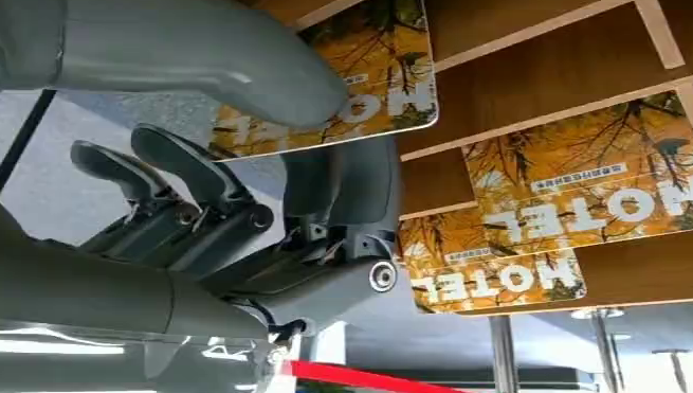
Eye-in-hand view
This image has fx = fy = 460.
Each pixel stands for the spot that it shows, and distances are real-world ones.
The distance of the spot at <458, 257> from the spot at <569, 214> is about 0.042 m.
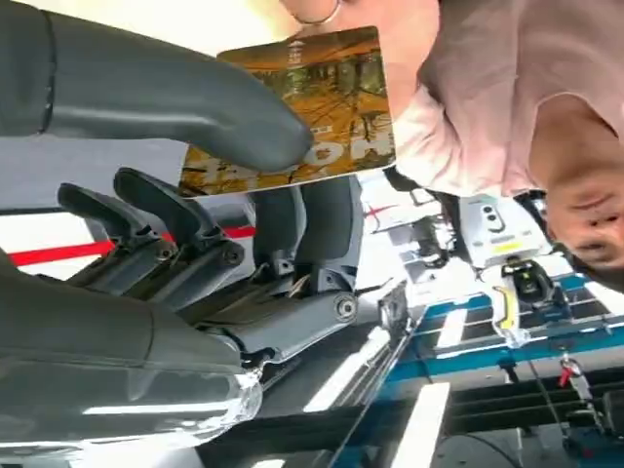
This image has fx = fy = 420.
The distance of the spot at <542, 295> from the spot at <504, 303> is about 0.119 m.
